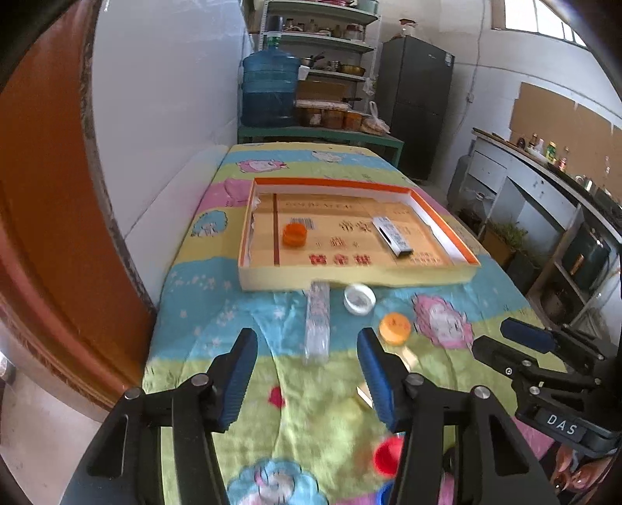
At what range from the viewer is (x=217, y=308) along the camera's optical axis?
0.215 m

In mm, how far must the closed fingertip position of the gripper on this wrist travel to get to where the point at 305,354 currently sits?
57

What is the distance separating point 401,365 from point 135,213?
0.777ft

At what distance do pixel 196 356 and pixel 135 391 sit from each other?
0.389ft

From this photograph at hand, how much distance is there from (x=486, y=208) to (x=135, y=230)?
177.4 centimetres

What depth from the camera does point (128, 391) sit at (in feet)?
0.201

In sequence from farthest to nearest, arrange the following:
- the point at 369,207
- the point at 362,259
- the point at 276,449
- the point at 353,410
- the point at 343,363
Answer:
the point at 369,207 > the point at 362,259 > the point at 343,363 > the point at 353,410 > the point at 276,449

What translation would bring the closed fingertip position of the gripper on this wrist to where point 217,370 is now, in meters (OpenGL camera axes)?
(-0.034, -0.003, 0.049)

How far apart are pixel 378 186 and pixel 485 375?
1.171 ft

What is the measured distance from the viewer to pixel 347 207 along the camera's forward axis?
0.385m

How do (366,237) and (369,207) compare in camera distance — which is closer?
(366,237)

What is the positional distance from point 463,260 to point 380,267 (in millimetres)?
161

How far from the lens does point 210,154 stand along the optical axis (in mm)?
451

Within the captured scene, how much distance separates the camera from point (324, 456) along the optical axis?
12.9 cm

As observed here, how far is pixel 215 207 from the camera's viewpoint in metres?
0.355

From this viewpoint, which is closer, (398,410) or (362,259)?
(398,410)

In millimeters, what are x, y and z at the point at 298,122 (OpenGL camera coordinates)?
(-44, 720, -992)

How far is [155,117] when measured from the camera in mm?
181

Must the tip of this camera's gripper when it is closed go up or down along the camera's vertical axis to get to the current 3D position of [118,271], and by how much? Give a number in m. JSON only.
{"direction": "up", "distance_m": 0.034}

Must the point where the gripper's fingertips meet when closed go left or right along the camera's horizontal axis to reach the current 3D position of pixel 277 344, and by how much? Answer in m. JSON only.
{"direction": "left", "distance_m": 0.025}

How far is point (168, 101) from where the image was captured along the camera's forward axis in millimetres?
202

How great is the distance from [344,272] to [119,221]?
0.213m

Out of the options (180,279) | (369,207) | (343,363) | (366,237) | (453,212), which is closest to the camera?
(343,363)

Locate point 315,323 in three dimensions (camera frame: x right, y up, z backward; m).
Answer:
(0.007, -0.043, -0.195)

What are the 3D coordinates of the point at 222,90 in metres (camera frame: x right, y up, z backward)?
(-0.234, 0.496, -0.484)

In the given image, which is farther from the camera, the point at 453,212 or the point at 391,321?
the point at 453,212

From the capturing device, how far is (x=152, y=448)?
0.049m
